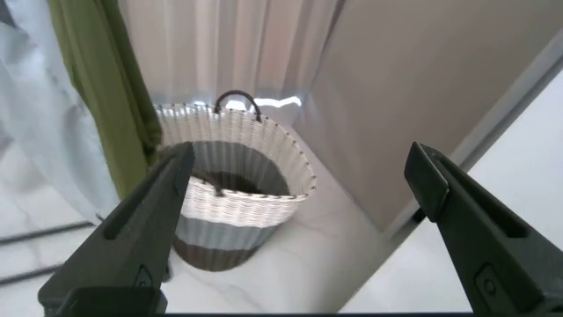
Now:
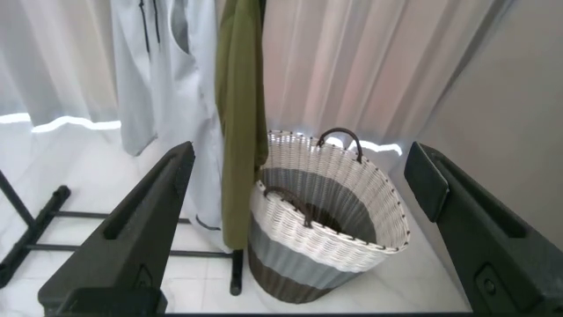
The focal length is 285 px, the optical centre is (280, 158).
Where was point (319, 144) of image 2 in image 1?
[216, 111]
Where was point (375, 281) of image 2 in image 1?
[295, 226]
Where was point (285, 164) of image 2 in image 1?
[185, 137]
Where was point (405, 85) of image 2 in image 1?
[292, 38]
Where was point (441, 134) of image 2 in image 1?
[329, 80]
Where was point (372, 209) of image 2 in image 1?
[280, 163]
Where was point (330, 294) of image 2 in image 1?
[259, 251]
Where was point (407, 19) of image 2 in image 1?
out of view
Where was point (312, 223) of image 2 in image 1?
[223, 191]
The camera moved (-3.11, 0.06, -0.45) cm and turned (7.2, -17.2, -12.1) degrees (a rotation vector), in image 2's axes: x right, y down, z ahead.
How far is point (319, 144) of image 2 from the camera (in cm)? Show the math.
In image 1: (216, 111)
Lens distortion: small
Corrected for the turn = (216, 111) rotated by (-7.2, 17.2, 12.1) degrees = (310, 145)
Parallax in x = 310 - 319 = -9 px, too small to triangulate
Depth: about 92.2 cm
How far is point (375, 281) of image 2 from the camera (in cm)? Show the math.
In image 1: (295, 226)
Lens distortion: small
Corrected for the turn = (295, 226) rotated by (-7.2, 17.2, 12.1) degrees = (366, 282)
Parallax in x = 366 - 375 = -9 px, too small to triangulate
Depth: about 110.1 cm
